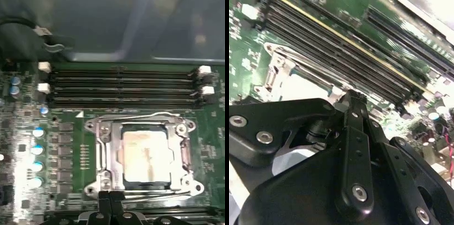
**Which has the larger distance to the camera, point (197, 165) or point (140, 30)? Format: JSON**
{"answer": "point (197, 165)"}

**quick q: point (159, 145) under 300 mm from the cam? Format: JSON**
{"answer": true}

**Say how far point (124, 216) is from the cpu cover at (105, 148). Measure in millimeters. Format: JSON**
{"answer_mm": 81}

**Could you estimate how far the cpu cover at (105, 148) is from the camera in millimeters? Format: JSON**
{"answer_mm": 190}

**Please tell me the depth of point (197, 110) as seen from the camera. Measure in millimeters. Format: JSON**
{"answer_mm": 217}

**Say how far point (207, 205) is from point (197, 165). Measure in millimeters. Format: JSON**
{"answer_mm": 34}

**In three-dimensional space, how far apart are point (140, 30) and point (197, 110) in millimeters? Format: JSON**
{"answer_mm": 96}

